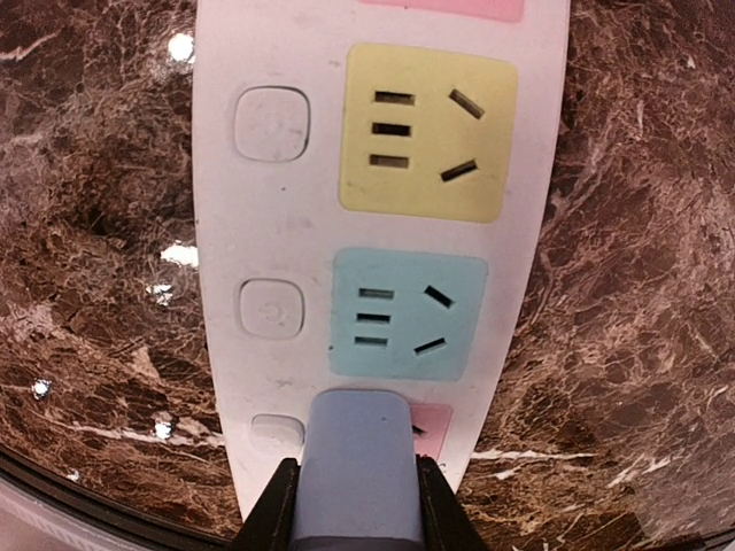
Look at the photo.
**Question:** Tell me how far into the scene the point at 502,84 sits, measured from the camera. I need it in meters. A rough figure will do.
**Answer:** The camera is 0.07 meters from the point at 502,84.

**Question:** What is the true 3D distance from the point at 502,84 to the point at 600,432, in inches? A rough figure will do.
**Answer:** It's about 6 inches.

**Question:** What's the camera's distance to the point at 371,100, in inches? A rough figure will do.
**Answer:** 3 inches from the camera.

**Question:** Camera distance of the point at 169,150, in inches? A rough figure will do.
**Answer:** 4 inches or so.

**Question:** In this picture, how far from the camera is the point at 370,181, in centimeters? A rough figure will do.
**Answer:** Roughly 8 centimeters.

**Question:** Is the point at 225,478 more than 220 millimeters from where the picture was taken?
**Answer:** No

